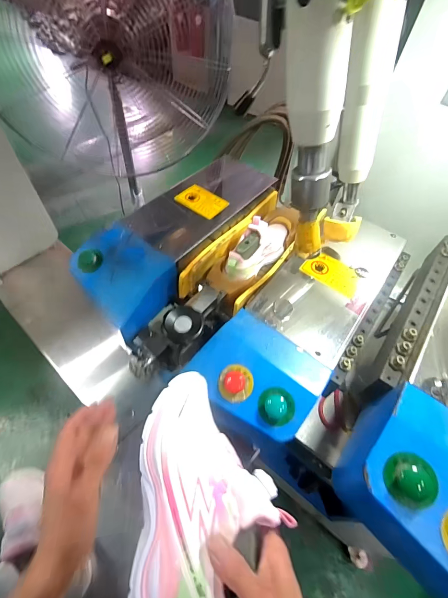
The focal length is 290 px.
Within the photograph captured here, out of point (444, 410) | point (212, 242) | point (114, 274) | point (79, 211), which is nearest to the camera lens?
point (444, 410)

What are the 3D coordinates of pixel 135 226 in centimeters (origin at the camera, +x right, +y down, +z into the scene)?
(-20.0, -16.6, 66.5)

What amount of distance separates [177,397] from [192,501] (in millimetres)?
100

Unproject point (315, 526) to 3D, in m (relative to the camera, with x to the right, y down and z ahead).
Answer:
(0.321, 0.794, 1.062)

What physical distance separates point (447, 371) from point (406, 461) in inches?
6.07

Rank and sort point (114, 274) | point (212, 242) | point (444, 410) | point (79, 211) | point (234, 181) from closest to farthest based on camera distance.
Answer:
point (444, 410), point (114, 274), point (212, 242), point (234, 181), point (79, 211)

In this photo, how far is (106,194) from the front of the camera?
2192 mm

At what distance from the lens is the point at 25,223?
32.78 inches

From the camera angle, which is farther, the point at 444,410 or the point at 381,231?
the point at 381,231

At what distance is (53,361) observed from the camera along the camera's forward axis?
73.6 cm

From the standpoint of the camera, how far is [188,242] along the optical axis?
2.198 feet

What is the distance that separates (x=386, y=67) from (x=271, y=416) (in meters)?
0.558

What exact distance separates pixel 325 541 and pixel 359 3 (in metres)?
1.388

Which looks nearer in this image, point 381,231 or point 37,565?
point 37,565

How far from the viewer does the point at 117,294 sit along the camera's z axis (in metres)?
0.614

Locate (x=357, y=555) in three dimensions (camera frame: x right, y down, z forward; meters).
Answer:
(0.455, 0.870, 1.034)

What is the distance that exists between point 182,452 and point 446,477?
31.1 cm

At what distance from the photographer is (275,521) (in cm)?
29.4

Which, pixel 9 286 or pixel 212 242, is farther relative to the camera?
pixel 9 286

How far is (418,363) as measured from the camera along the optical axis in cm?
43.6

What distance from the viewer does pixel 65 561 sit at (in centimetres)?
27.0

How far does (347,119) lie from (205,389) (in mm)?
500

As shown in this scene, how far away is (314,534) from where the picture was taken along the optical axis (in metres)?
1.054
